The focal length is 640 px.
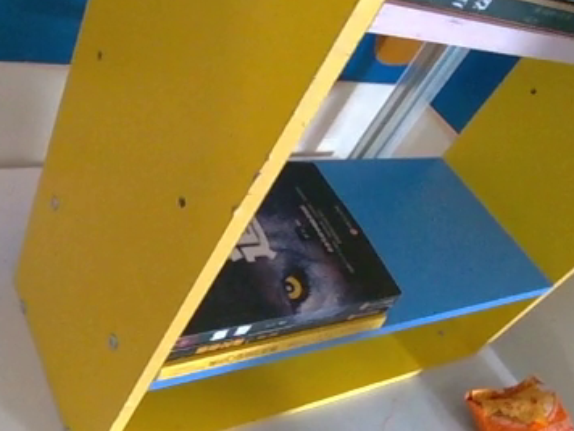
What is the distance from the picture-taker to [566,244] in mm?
702

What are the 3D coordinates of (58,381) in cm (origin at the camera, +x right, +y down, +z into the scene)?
(-18.3, 13.4, 48.5)

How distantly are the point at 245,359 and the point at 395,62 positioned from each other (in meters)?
0.589

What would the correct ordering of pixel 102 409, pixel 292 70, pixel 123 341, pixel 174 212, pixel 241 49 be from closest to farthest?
pixel 292 70 < pixel 241 49 < pixel 174 212 < pixel 123 341 < pixel 102 409

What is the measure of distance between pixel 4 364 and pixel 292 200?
275 mm

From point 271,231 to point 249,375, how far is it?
18.6 centimetres

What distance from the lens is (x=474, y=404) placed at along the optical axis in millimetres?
692

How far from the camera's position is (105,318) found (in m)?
0.407

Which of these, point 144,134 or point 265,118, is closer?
point 265,118

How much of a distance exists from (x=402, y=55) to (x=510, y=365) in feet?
1.418

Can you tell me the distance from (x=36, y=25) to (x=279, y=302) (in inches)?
13.85

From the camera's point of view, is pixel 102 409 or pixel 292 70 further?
pixel 102 409

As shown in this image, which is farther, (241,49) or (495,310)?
(495,310)

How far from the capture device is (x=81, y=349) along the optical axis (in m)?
0.442

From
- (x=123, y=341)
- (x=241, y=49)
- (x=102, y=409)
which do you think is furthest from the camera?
(x=102, y=409)

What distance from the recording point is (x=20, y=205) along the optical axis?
0.627 m

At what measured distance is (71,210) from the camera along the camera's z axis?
44.0 centimetres

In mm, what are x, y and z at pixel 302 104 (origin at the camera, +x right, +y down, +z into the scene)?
(5, -44, 260)

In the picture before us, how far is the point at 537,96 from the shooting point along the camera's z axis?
2.347 feet

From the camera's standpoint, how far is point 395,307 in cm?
55.6

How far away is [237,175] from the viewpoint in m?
0.292

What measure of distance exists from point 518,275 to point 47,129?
1.704ft

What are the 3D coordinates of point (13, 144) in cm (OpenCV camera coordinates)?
(-29.2, -7.7, 65.2)
